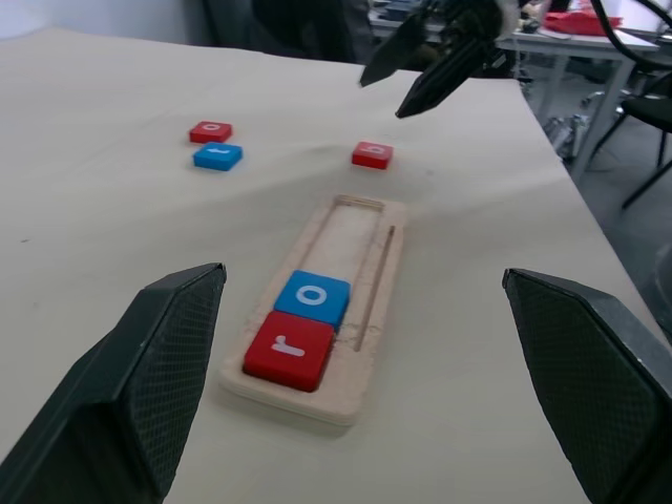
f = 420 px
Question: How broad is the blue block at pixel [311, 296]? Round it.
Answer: Approx. 1 inch

